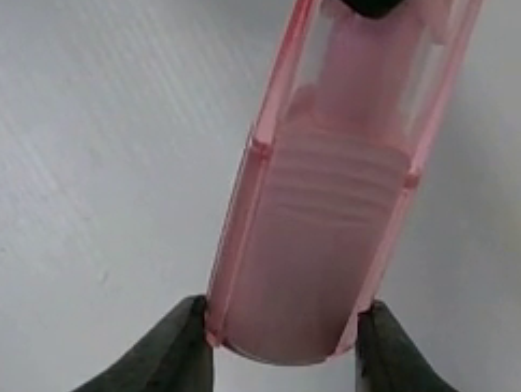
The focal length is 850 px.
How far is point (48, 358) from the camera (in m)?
0.28
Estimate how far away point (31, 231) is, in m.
0.27
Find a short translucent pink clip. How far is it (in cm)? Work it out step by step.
Pixel: (351, 110)
Edge pixels: (271, 72), (436, 129)
Apparent span = √((436 − 271)² + (129 − 72)²) = 175 px
Actual span ≈ 2.5 cm
Depth = focal length × actual span / apparent span = 850 × 2.5 / 175 = 12.1 cm
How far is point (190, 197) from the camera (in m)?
0.27
